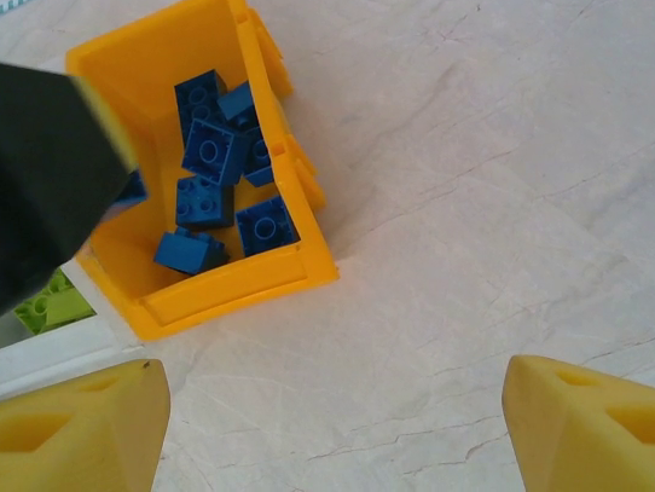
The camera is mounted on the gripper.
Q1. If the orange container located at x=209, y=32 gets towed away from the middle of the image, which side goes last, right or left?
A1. right

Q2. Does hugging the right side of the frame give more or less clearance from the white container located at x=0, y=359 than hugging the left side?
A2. more

